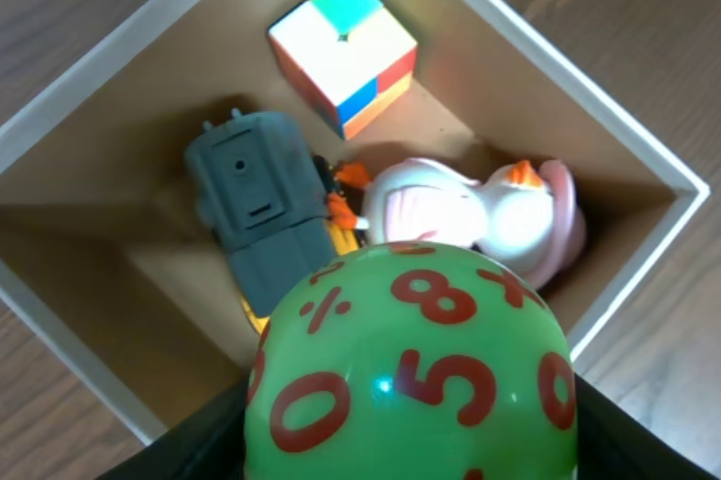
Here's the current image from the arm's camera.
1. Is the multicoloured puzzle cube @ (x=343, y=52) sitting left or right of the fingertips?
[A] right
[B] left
[B] left
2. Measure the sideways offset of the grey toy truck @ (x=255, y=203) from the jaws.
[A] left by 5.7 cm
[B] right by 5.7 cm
[A] left by 5.7 cm
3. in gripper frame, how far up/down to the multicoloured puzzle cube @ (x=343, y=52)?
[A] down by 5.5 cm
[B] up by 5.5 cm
[B] up by 5.5 cm
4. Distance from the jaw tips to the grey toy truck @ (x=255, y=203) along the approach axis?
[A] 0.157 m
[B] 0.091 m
[B] 0.091 m
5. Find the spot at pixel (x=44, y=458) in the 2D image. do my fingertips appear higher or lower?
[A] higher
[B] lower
[A] higher
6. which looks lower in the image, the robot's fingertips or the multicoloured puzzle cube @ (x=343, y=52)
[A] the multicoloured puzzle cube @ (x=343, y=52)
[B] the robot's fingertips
[B] the robot's fingertips
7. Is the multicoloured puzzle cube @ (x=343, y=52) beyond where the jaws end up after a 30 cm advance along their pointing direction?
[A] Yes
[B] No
[B] No
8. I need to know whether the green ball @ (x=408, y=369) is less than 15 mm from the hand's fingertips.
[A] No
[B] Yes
[A] No
